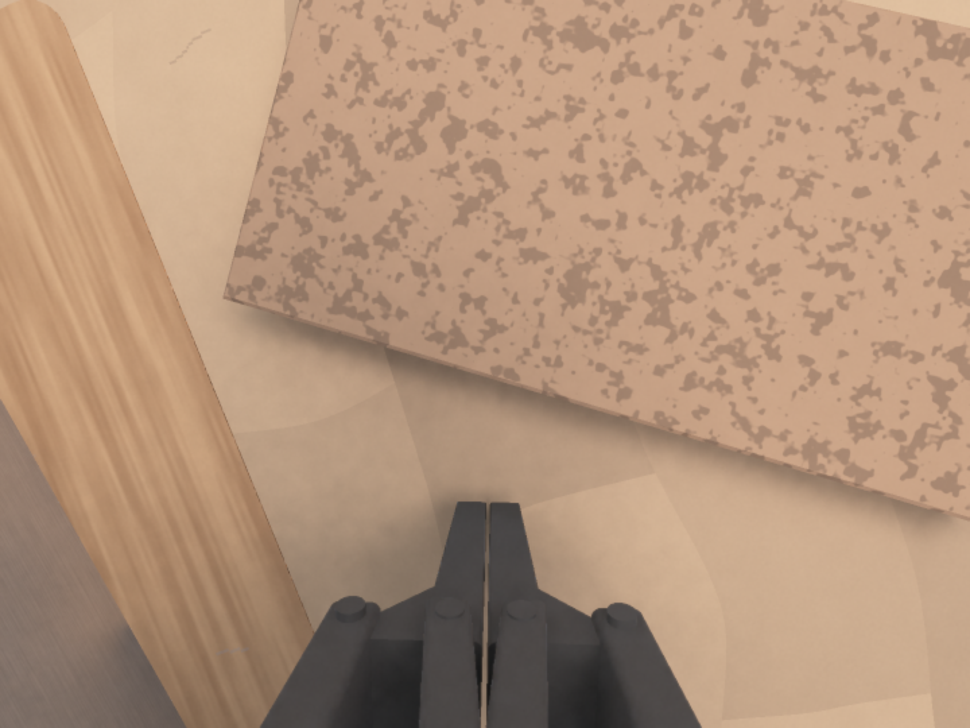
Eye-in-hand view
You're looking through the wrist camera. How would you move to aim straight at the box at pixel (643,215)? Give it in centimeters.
Right: 3.0 centimetres; up: 7.0 centimetres
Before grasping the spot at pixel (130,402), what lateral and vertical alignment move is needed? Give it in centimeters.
Left: 9.0 centimetres; up: 2.5 centimetres
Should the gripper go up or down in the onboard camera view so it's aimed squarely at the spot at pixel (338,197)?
Up
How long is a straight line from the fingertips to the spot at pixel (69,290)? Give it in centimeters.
About 12.2 centimetres
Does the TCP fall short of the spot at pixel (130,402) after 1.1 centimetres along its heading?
Yes
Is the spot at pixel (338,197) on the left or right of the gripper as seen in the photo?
Left
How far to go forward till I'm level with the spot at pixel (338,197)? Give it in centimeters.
About 0.5 centimetres
